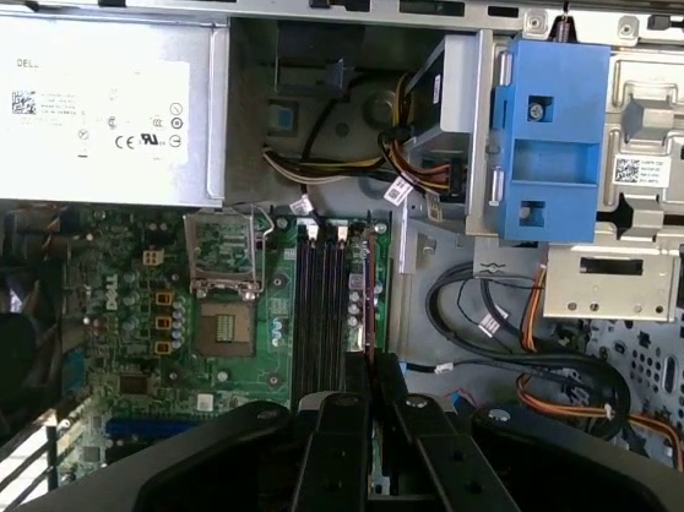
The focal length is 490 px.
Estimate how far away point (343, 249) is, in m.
0.350
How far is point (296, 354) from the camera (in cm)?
35.7
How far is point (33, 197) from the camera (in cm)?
20.7
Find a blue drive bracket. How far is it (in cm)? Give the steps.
Pixel: (549, 110)
Endpoints: (538, 240), (554, 42)
Apparent span = √((554 − 538)² + (240 − 42)²) = 199 px
Actual span ≈ 8.1 cm
Distance from the camera = focal length × actual span / apparent span = 490 × 8.1 / 199 = 19.9 cm
